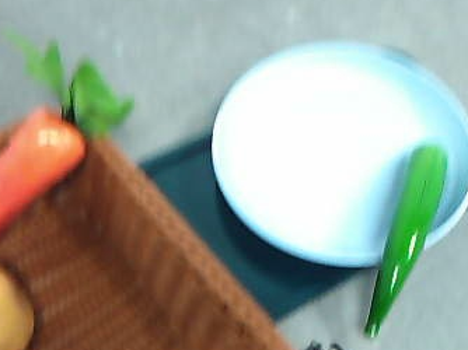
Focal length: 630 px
[request] Is the width of the long glossy green chili pepper small enough for fingers that open to 48 millimetres?
a) No b) Yes
[reply] b
[request] Which direction in the image, down or up, should the basket @ (153, 349) be moved toward the long glossy green chili pepper?
a) down b) up
[reply] b
[request] Horizontally in the photo, is the path from the basket @ (153, 349) to the long glossy green chili pepper to the right or to the left?
a) left b) right
[reply] b
